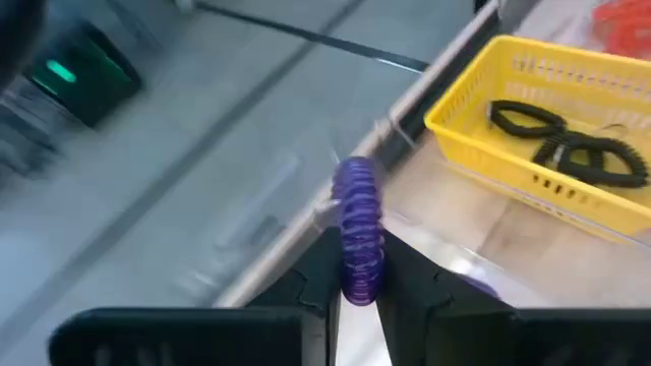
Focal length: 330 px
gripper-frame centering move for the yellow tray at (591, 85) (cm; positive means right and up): [18.9, 4.3]
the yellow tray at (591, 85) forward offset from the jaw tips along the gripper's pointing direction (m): 0.162
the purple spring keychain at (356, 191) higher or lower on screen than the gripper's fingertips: higher
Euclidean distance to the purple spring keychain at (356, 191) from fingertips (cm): 2.6
